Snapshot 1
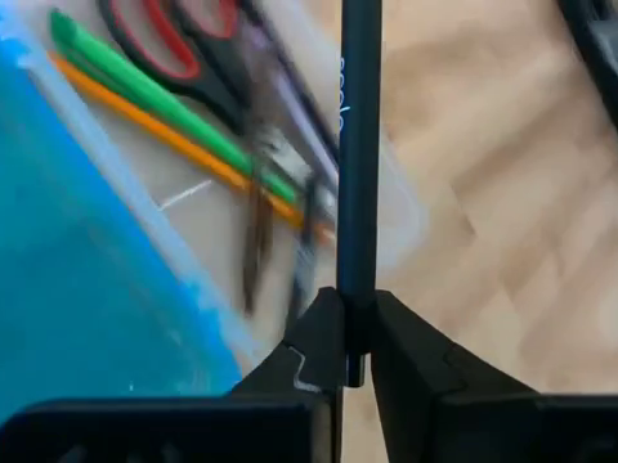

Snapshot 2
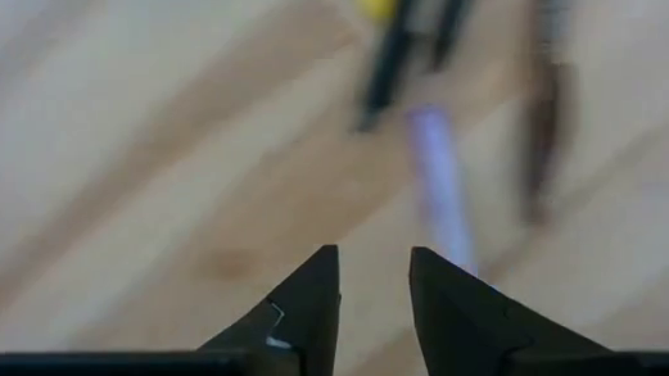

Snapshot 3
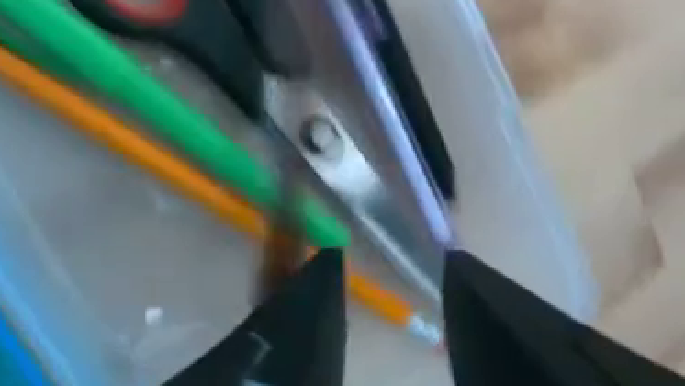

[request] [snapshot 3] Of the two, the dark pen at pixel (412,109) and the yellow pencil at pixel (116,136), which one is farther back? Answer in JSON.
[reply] {"result": "dark pen"}
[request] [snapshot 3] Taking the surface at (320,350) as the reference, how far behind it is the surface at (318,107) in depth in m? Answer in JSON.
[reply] {"result_m": 0.126}
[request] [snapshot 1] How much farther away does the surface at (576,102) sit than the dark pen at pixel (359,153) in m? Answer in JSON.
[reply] {"result_m": 0.345}
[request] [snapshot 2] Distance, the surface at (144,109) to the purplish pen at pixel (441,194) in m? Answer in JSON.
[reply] {"result_m": 0.133}
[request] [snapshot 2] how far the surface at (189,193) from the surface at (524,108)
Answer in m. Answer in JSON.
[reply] {"result_m": 0.148}
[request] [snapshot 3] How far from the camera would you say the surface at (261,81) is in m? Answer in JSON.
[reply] {"result_m": 0.187}
